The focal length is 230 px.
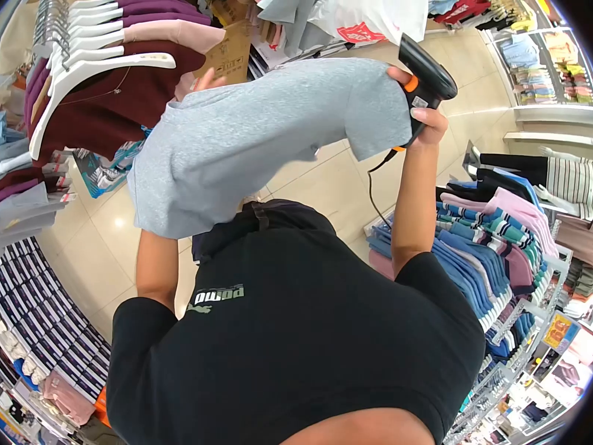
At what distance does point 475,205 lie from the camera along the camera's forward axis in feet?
2.755

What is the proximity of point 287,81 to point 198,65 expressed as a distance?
1.153 ft

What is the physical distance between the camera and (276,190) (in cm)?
134.4

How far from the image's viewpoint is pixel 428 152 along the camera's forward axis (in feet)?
1.037

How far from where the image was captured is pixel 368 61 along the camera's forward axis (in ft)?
0.702

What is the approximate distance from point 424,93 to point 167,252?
452 mm

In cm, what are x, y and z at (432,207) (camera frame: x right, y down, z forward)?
(25.1, -2.7, 36.5)

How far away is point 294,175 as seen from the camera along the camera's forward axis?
131.3 centimetres

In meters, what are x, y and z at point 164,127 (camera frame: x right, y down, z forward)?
(-0.183, -0.134, 0.260)

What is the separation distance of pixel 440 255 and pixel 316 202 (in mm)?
940

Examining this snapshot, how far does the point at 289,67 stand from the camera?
0.790 ft

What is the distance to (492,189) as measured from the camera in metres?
0.822

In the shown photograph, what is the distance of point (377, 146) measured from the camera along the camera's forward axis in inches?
12.08

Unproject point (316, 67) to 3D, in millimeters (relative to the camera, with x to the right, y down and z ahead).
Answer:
(28, -185, 226)

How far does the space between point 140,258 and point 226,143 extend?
9.62 inches

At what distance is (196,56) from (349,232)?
4.503 ft

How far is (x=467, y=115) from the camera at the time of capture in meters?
1.556
